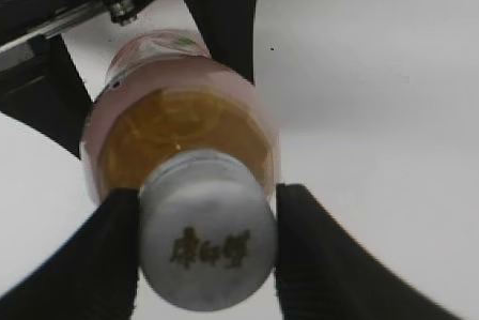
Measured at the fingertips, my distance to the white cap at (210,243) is 2.0 centimeters.
